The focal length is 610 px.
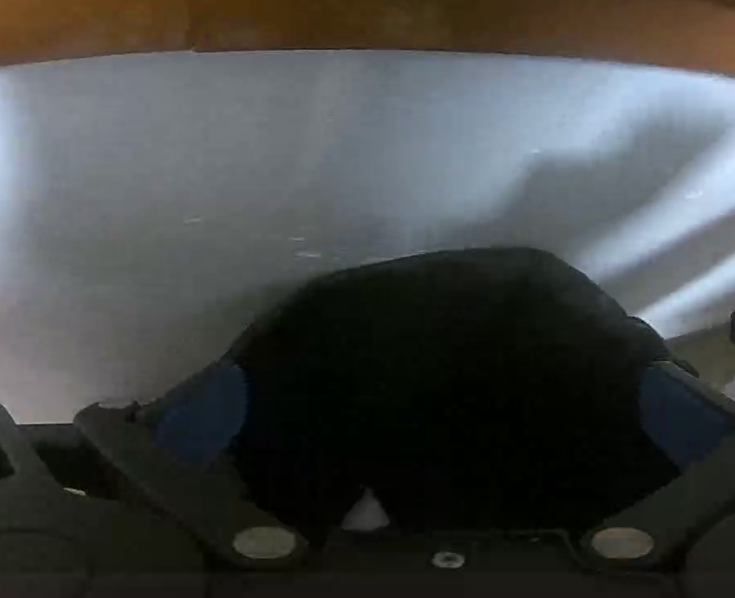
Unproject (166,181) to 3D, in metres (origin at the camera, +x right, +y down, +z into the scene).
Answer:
(-0.073, -0.040, 0.210)

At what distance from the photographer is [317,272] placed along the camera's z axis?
1.031 feet

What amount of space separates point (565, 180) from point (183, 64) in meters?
0.20

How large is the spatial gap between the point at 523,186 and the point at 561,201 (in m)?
0.04

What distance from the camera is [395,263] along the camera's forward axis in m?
0.33

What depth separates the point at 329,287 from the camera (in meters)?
0.32

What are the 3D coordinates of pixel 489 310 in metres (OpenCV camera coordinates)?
(0.073, 0.007, 0.369)

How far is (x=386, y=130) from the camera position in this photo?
217 millimetres

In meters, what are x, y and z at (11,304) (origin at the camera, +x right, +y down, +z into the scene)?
(-0.173, 0.008, 0.263)

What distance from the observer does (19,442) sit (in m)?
0.08

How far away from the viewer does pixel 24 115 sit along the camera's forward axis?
16.0cm

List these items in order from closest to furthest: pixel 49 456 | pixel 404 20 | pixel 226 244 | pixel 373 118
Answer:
pixel 49 456, pixel 404 20, pixel 373 118, pixel 226 244

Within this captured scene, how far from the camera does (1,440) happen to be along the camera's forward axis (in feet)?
0.26

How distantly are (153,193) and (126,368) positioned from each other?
186 mm

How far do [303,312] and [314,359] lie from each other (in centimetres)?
3.3

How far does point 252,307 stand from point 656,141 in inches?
8.98

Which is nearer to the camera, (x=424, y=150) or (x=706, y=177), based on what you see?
(x=424, y=150)

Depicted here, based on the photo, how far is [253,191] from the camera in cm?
23.2

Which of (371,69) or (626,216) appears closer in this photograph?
(371,69)

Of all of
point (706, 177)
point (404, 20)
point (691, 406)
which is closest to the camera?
point (691, 406)

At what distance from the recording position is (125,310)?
0.975 feet

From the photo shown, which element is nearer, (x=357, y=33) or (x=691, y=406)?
(x=691, y=406)

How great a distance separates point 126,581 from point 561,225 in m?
0.33
